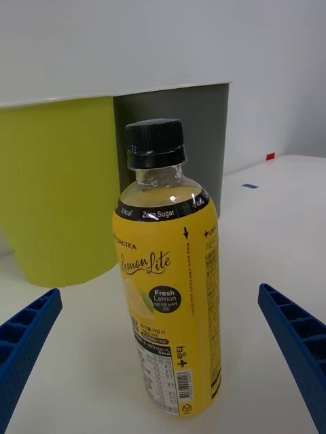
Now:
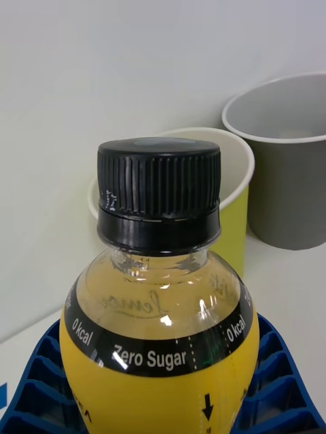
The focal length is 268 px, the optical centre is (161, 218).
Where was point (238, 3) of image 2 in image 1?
[120, 22]
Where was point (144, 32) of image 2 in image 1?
[34, 10]
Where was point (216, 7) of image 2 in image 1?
[102, 18]
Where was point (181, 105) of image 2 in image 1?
[70, 86]
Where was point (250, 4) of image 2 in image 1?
[131, 27]
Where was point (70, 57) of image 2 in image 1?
out of view
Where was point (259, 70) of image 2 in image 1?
[144, 82]
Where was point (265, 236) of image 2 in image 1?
hidden
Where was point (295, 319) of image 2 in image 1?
hidden
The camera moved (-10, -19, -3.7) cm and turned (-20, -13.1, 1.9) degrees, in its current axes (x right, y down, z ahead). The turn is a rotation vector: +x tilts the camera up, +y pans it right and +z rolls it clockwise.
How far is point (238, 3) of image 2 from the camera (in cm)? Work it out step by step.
Match in image 1: (120, 22)
Lens distortion: small
Corrected for the turn = (120, 22) rotated by (20, 13.1, -1.9) degrees = (167, -174)
Shift in y = -174 - 3 = -177 px
Pixels from centre = -174 - 218 = -392 px
Depth = (focal length · move down - pixels from centre · move ahead) / shift = (268 · (-19) - (-392) · (-3.7)) / (-177) = (-5092 - 1450.4) / (-177) = -6542.4 / (-177) = 37.0 cm
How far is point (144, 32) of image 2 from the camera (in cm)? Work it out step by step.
Match in image 1: (34, 10)
Lens distortion: small
Corrected for the turn = (34, 10) rotated by (20, 13.1, -1.9) degrees = (55, -160)
Shift in y = -160 - 32 = -192 px
Pixels from centre = -160 - 218 = -378 px
Depth = (focal length · move down - pixels from centre · move ahead) / shift = (268 · (-19) - (-378) · (-3.7)) / (-192) = (-5092 - 1398.6) / (-192) = -6490.6 / (-192) = 33.8 cm
